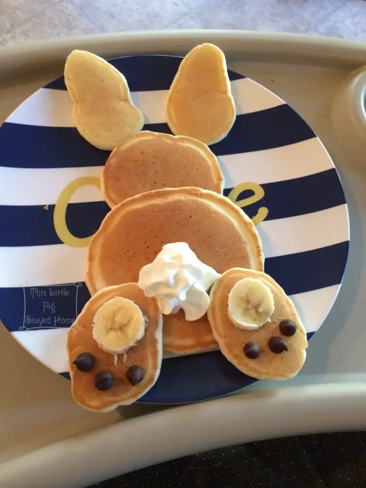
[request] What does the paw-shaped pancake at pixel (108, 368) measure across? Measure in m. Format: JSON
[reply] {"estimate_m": 0.058}
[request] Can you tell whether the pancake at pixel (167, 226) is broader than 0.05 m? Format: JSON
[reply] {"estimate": true}
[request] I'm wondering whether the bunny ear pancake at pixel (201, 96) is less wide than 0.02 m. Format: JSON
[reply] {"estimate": false}
